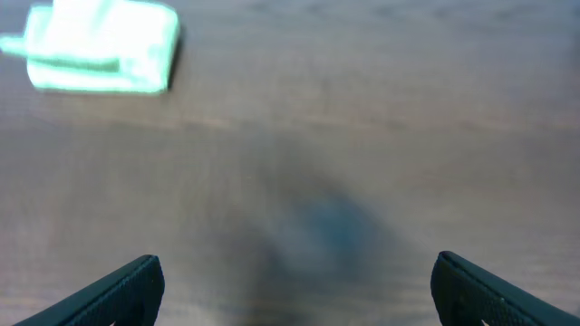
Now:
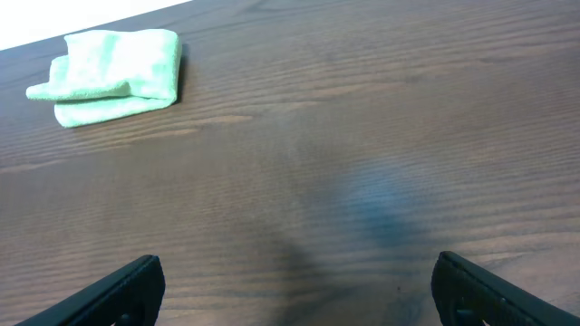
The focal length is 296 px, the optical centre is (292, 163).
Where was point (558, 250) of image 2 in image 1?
hidden
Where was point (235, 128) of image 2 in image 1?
[221, 132]
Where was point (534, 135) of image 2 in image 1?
[484, 202]
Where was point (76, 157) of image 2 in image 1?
[47, 124]
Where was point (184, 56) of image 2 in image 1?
[181, 41]
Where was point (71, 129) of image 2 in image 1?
[43, 90]
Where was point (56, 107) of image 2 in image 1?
[29, 63]
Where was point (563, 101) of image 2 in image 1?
[512, 177]
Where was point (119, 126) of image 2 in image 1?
[99, 100]
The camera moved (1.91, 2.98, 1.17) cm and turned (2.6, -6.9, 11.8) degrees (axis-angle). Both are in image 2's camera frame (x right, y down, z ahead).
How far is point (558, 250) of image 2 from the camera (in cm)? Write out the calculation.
In image 1: hidden, so can't triangulate
Depth ≈ 18.2 cm
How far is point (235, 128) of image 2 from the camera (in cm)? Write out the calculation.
In image 1: (221, 132)
Lens distortion: small
Without the rotation = (221, 132) rotated by (-2.6, 6.9, -11.8) degrees = (254, 157)
Parallax in y = 157 - 128 = 29 px
Pixels from centre = 157 - 163 = -6 px
Depth = (focal length * move down - pixels from centre * move ahead) / parallax = (296 * 2.98 - (-6) * 1.17) / 29 = (882.08 - (-7.02)) / 29 = 889.1 / 29 = 30.7 cm
